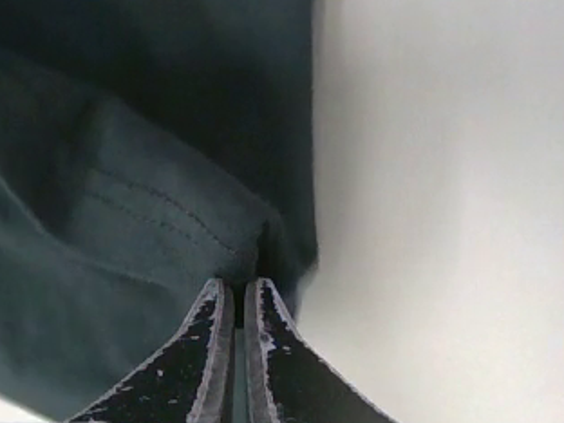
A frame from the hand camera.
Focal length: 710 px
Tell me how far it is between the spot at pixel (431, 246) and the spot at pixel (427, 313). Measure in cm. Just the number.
2.2
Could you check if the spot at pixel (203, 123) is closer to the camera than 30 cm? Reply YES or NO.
YES.
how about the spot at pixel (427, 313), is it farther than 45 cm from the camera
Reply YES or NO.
NO.
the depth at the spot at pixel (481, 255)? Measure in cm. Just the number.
20.6
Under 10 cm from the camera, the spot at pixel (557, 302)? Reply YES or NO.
NO.
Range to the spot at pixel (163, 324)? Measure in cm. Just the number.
20.0
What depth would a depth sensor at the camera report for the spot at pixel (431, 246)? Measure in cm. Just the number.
20.9
